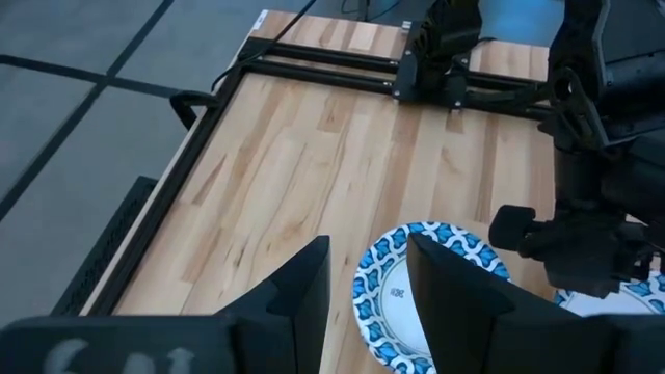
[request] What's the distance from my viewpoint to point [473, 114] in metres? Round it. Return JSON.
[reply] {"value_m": 0.59}
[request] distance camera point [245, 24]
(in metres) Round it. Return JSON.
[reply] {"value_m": 2.09}
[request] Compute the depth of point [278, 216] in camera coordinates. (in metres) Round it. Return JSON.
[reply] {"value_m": 0.53}
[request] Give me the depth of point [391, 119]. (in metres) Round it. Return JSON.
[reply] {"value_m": 0.60}
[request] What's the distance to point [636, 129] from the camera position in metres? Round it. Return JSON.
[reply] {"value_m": 0.24}
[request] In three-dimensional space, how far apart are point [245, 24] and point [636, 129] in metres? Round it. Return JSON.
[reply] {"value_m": 2.24}
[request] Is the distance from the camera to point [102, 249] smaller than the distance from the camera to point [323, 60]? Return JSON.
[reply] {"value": false}
